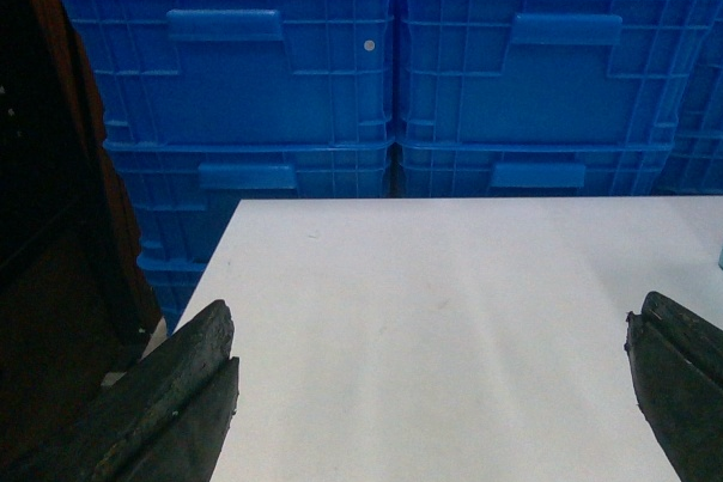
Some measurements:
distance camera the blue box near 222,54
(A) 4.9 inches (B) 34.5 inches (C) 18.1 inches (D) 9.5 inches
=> C
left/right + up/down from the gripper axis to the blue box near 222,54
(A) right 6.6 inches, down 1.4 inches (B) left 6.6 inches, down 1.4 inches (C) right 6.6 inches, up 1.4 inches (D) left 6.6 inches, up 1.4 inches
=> B
